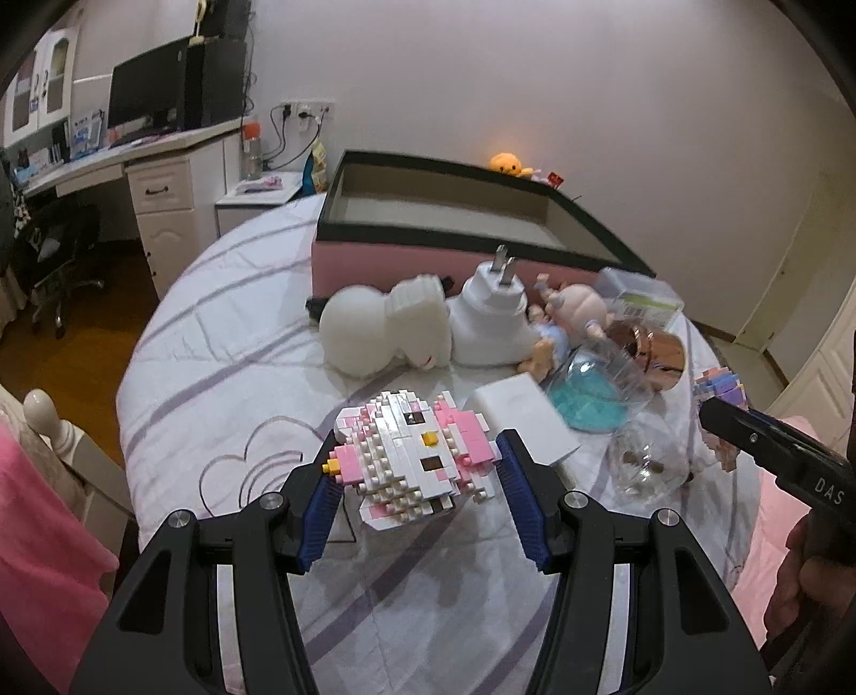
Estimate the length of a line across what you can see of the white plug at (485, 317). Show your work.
Real span ≈ 5.5 cm
Edge pixels: (472, 276), (502, 366)
Span in pixels = √((502 − 472)² + (366 − 276)²) = 95 px
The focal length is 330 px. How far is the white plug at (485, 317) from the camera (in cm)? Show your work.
Distance from the camera = focal length × real span ÷ span in pixels = 330 × 5.5 ÷ 95 = 19.1 cm
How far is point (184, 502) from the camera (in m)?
0.103
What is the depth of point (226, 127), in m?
0.864
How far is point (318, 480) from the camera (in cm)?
8.6
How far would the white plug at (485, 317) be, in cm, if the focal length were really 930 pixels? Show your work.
Distance from the camera = focal length × real span ÷ span in pixels = 930 × 5.5 ÷ 95 = 53.8 cm
